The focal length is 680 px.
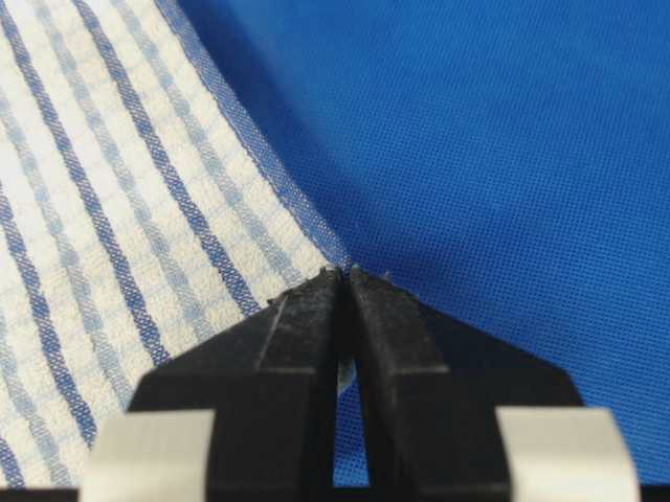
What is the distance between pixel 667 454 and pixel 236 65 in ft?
0.533

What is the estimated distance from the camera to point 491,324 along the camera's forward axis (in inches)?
7.38

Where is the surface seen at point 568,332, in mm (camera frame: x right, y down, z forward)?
(65, 20, 184)

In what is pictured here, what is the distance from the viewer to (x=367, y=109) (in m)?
0.202

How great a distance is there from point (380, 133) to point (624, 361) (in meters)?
0.092

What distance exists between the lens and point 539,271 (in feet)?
0.618

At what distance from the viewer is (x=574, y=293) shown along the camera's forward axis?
186mm

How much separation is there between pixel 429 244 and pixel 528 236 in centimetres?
2.8

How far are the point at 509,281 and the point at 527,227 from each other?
0.66 inches

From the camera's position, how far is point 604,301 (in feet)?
0.607

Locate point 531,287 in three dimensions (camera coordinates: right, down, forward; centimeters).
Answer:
(5.5, 0.8, 18.7)

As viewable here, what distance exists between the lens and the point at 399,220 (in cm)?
19.3

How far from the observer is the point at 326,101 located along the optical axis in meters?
0.203

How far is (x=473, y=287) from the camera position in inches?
7.39

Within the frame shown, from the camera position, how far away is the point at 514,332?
187mm

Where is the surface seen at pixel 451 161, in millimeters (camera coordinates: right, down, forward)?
(35, -28, 197)

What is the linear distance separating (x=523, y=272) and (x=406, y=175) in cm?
4.3
